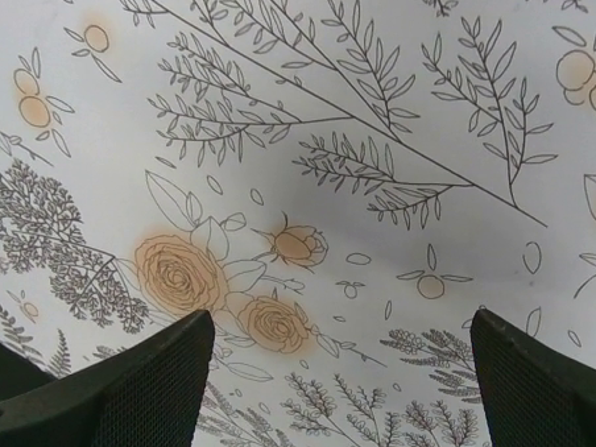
**Depth estimate for the surface at (x=58, y=100), please. Give it in meters. Format: JSON**
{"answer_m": 0.187}

**Give the depth of the surface at (x=69, y=439) relative to the camera. Give it in meters. Format: JSON**
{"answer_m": 0.074}

**Give the 3D distance separating the surface at (x=216, y=364) and the surface at (x=16, y=158). Give it in meters. Format: JSON**
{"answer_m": 0.112}

**How far from the camera would you say the surface at (x=16, y=158) is (meters)? Format: JSON**
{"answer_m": 0.207}

